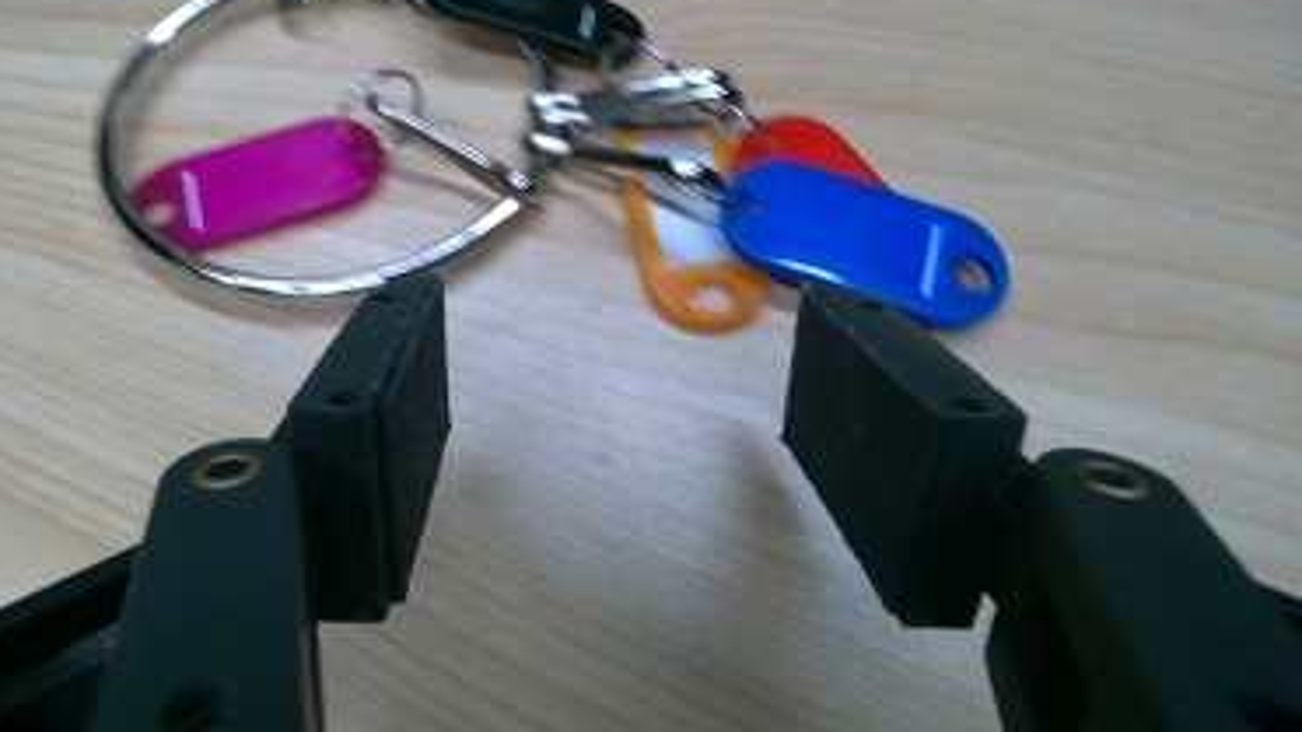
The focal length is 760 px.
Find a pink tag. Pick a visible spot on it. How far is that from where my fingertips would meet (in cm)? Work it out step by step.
Where the fingertips would meet: pixel (618, 355), depth ~ 11.2 cm
Pink tag: pixel (229, 194), depth ~ 13.8 cm
Forward = object depth - fingertip depth = 13.8 - 11.2 = 2.6 cm
Right of the fingertips ~ -6.8 cm
Down from the fingertips ~ -2.8 cm
Straight-line distance = sqrt(forward**2 + right**2 + down**2) = sqrt(2.6**2 + (-6.8)**2 + (-2.8)**2) = 7.8 cm
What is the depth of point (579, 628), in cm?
10.5
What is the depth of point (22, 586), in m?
0.108
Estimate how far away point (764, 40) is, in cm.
16.2
